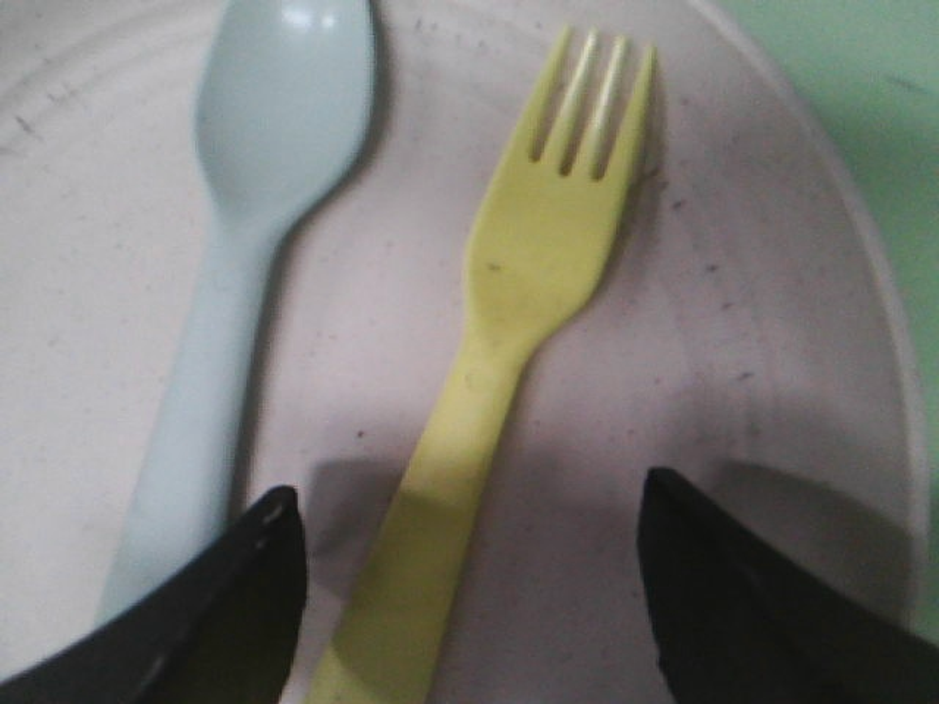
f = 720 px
### With image rows numbered from the top starting at zero, is the row number of the light-blue spoon located at (285, 99) larger than that of the fork located at (549, 216)?
No

### If I tell you to grab whichever is farther right in the image, which do you take, the fork located at (549, 216) or the light-blue spoon located at (285, 99)?
The fork

### Suppose a half-photo thumbnail must include the light-blue spoon located at (285, 99). Which half, left or right, should it show?
Left

### The plate located at (738, 355) would linger in the frame longest under a pan in which direction, left or right?
Right

